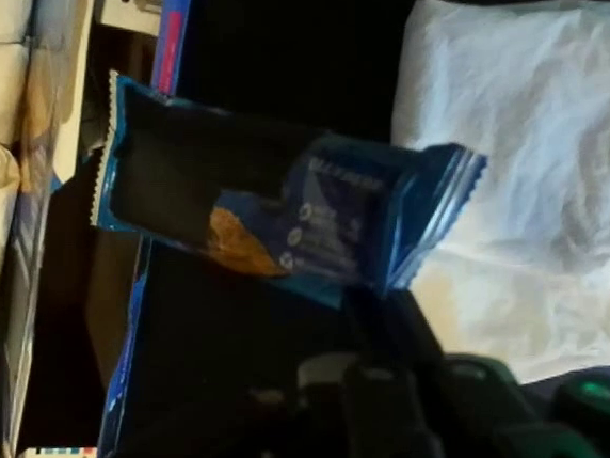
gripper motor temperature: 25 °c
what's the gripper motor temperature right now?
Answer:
25 °c
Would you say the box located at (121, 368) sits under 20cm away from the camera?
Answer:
No.
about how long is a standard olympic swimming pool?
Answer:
50 meters
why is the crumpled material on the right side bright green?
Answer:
it isn't green, the crumpled material on the right is white.
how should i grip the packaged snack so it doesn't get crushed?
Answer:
gently, with light pressure
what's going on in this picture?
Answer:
a blue-wrapped snack bar is seen over a dark area by the gripper, with crumpled white material to the right and other items along the left edge.
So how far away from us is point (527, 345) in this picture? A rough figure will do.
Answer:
~52cm.
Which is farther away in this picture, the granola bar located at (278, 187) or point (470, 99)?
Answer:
Point (470, 99).
